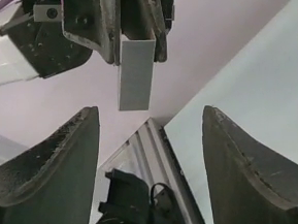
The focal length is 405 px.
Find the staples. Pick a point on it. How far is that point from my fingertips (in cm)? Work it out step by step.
Where the fingertips would meet: at (150, 114), depth ≈ 14.9 cm
Staples: at (136, 73), depth ≈ 16.4 cm
Forward = object depth − fingertip depth = 16.4 − 14.9 = 1.5 cm
Right of the fingertips ≈ -0.6 cm
Down from the fingertips ≈ -1.5 cm
Distance = √(forward² + right² + down²) = √(1.5² + (-0.6)² + (-1.5)²) = 2.2 cm
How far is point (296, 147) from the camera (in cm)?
52.4
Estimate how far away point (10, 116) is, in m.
0.792
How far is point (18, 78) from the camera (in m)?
0.357
